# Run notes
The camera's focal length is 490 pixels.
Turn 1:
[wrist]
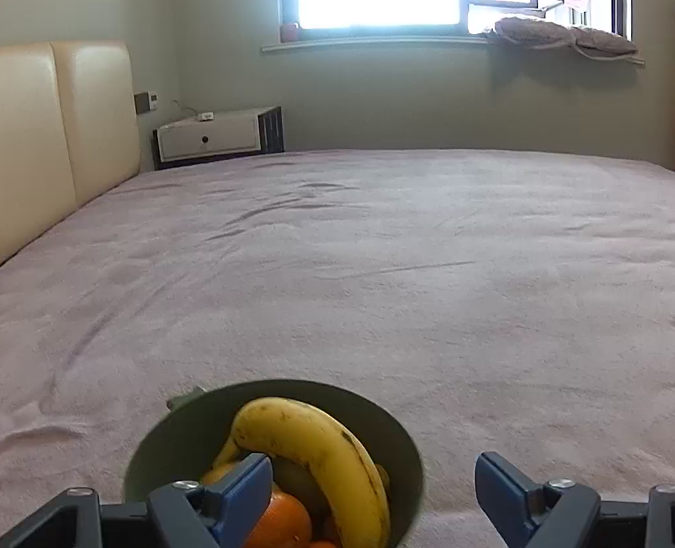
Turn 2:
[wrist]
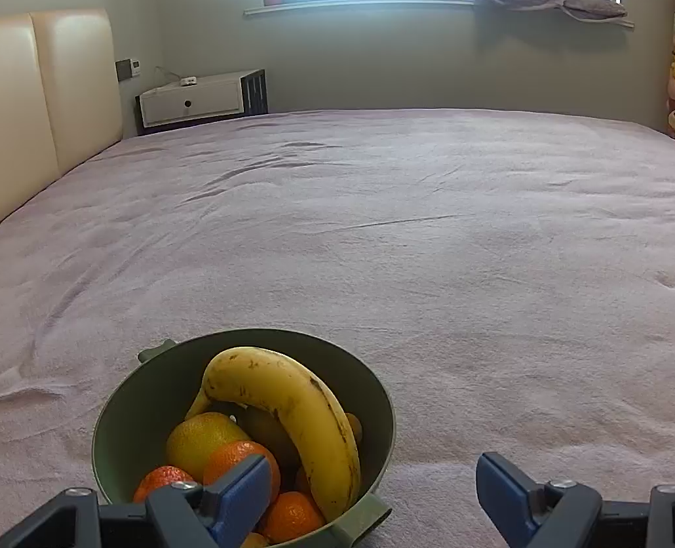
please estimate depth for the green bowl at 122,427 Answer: 305mm.
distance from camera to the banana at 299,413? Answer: 286mm.
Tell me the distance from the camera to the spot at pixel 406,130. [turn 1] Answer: 2258mm.
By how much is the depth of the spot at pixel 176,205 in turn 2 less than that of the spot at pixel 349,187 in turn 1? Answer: 285mm.
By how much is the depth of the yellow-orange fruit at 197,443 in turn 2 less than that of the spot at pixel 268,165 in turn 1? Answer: 1201mm.
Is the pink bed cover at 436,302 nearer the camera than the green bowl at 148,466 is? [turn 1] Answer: No.
